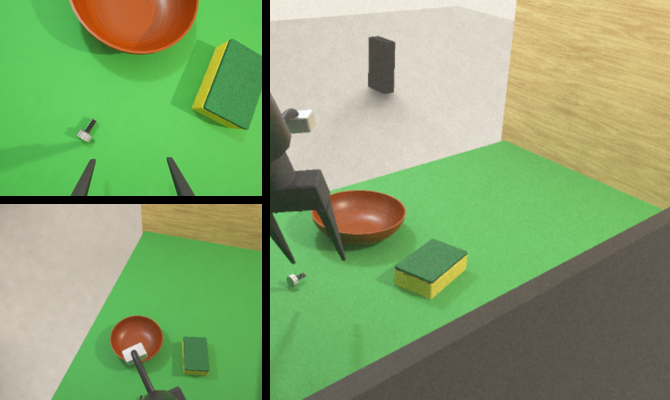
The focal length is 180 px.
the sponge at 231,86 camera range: 247mm.
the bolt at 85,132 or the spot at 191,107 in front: The bolt at 85,132.
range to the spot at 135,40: 258mm.
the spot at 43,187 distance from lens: 224mm.
